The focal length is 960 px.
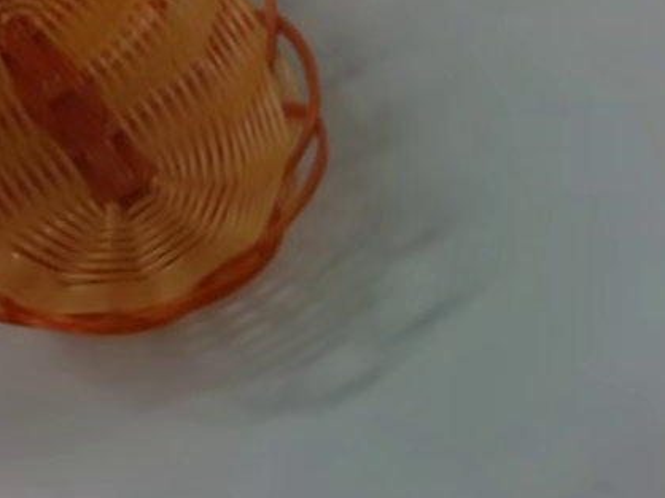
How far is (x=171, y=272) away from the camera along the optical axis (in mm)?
251

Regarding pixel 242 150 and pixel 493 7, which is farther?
pixel 493 7

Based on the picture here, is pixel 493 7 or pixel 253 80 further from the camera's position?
pixel 493 7

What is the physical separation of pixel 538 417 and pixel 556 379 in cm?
1.2

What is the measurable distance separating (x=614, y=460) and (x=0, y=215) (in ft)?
0.570

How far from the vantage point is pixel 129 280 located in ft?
0.828

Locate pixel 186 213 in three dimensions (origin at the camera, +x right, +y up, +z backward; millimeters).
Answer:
(-39, 9, -262)

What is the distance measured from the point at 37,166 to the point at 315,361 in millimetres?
96

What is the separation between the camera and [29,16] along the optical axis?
292 mm

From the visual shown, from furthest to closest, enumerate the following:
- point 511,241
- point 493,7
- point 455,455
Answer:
point 493,7, point 511,241, point 455,455

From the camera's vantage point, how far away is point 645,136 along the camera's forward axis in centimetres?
28.5

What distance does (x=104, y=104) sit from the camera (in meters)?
0.280

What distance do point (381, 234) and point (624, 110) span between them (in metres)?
0.083

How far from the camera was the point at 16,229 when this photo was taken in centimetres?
26.2

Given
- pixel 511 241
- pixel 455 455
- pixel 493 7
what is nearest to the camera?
pixel 455 455

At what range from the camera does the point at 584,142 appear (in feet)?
0.932

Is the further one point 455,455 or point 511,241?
point 511,241

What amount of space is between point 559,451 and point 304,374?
6.8cm

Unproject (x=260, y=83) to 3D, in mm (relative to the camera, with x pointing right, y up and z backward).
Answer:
(-19, 44, -262)

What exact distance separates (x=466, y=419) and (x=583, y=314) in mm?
44

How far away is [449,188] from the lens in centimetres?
27.8

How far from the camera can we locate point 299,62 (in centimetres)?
29.3

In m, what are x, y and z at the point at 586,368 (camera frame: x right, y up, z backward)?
(0.067, -0.032, -0.253)
